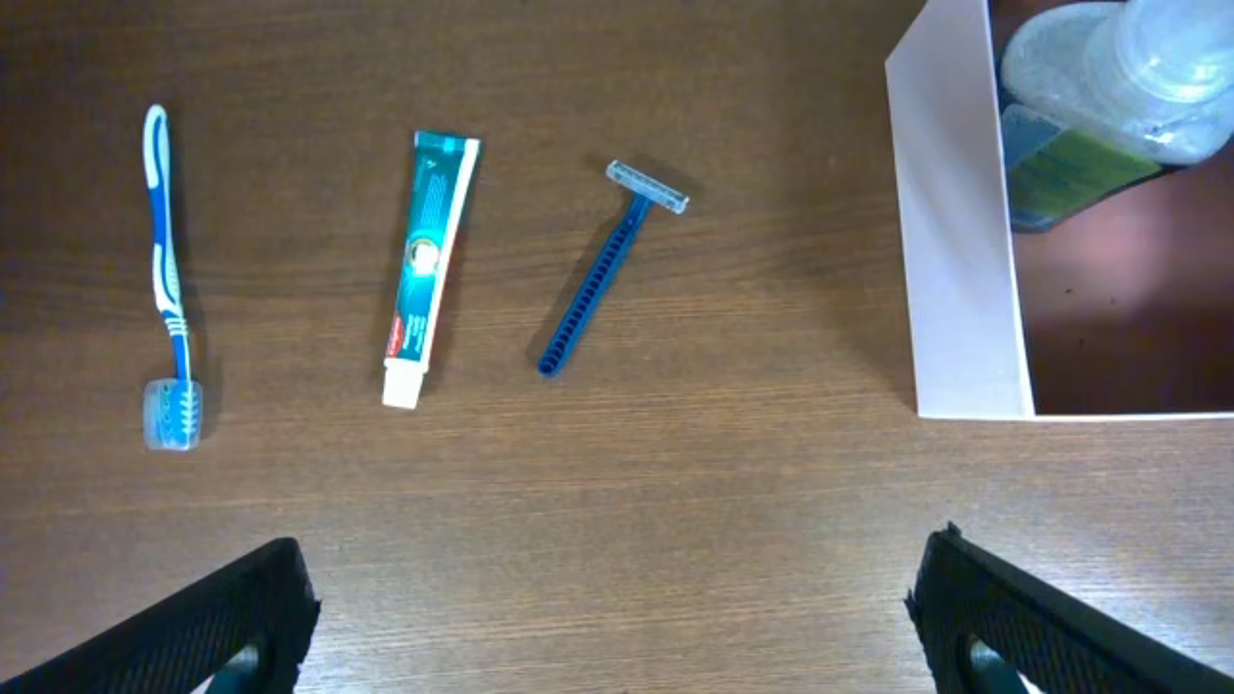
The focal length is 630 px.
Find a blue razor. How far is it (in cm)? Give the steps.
Pixel: (602, 270)
Endpoints: (552, 376), (651, 178)
Size in the image = sqrt((651 - 552)^2 + (376 - 178)^2) = 221 px
Actual size ≈ 11.2 cm
Distance = focal length * actual size / size in the image = 630 * 11.2 / 221 = 31.9 cm
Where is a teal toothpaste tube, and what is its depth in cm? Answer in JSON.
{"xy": [429, 261], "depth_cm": 31.4}
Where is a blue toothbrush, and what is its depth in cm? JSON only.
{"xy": [168, 270], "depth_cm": 32.9}
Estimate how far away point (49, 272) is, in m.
0.34
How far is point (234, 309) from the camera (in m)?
0.34
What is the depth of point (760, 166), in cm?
33.1
